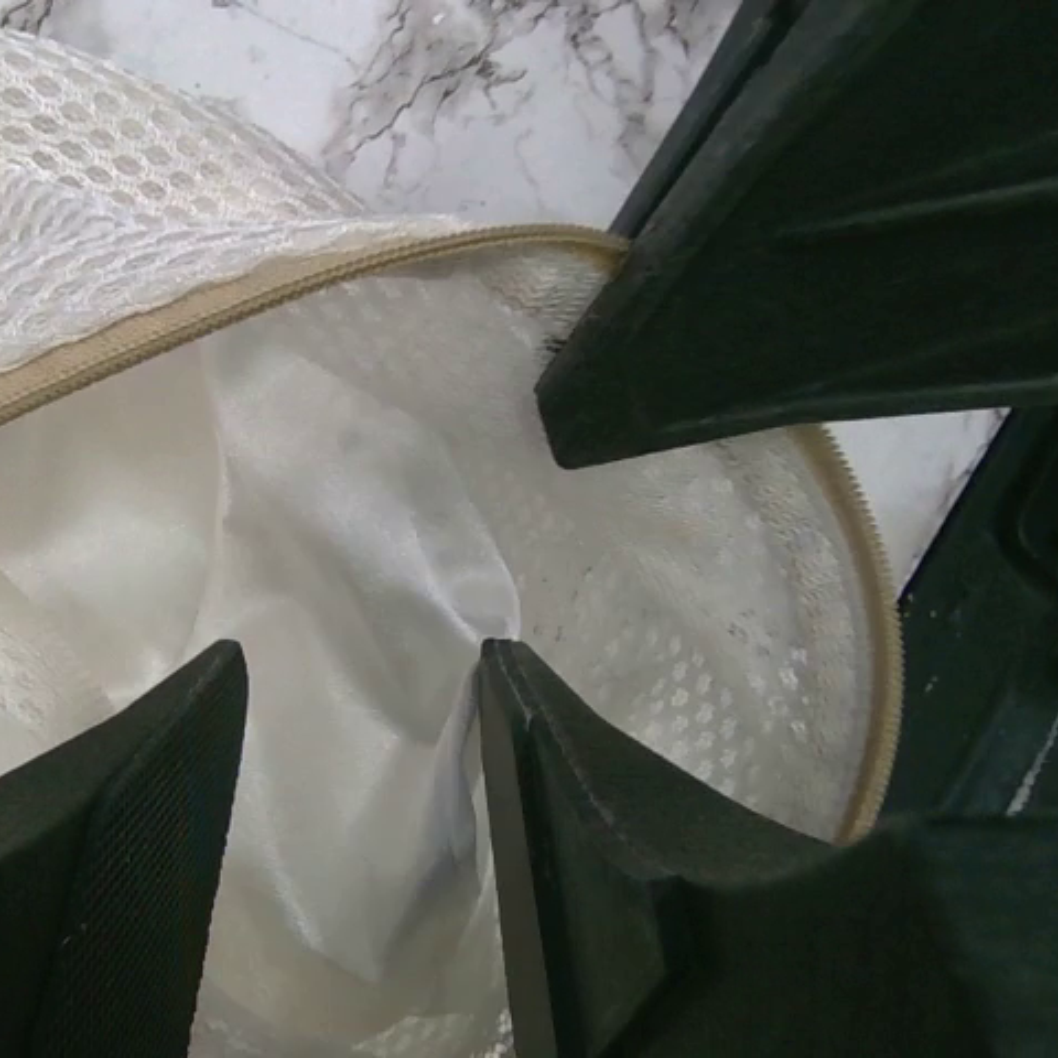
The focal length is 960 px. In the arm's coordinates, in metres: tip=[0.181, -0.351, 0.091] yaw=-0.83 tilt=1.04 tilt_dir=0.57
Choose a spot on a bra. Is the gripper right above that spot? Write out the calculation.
Bra: pixel (347, 483)
Where the gripper would land: (359, 659)
Offset right in the picture ≈ -0.005 m
Offset up in the picture ≈ 0.026 m
Picture right, in the arm's axes = (cos(yaw), sin(yaw)) = (cos(-0.83), sin(-0.83)) = (0.675, -0.738)
Picture up, in the arm's axes = (-sin(yaw), cos(yaw)) = (0.738, 0.675)
Move = offset right * picture right + offset up * picture up = -0.005 * (0.675, -0.738) + 0.026 * (0.738, 0.675) = (0.016, 0.021) m
Goal = tip + move = (0.181, -0.351) + (0.016, 0.021) = (0.197, -0.330) m
Length of the move = sqrt(0.016^2 + 0.021^2) = 0.026 m
Lined up (within 0.02 m)? 0.026 >= 0.02, so no
